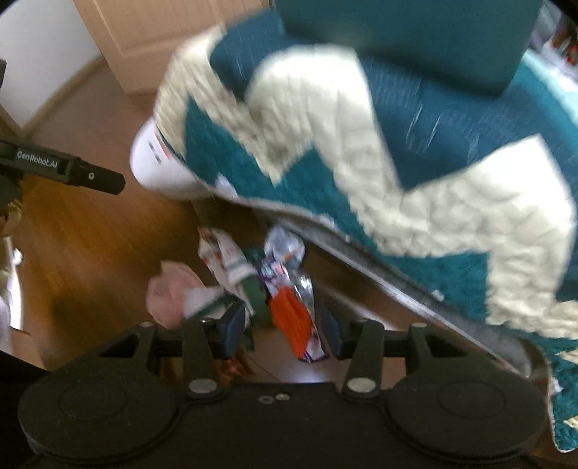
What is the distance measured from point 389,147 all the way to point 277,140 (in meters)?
0.103

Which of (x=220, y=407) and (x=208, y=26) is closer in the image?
(x=220, y=407)

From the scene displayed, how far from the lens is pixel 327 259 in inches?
20.08

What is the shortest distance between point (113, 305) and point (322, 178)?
0.585 m

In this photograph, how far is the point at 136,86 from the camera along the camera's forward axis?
87.3 cm

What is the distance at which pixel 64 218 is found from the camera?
699 millimetres

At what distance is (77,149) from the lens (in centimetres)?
86.0

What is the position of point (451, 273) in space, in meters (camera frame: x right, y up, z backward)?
(0.137, -0.023, -0.190)

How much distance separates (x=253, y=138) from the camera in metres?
0.246

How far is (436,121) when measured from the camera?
120 millimetres

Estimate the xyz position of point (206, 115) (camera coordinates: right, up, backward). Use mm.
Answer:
(-79, 131, -239)

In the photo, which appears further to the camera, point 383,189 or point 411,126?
point 383,189

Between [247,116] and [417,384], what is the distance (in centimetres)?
22.6

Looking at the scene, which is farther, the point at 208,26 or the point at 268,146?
the point at 208,26

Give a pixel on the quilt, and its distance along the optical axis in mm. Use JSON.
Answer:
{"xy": [398, 161], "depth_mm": 148}

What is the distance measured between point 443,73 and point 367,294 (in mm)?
410

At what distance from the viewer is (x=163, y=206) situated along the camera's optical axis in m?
0.630

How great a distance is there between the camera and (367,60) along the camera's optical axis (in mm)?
141

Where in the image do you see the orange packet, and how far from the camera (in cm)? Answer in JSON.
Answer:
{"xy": [293, 324], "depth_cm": 38.0}
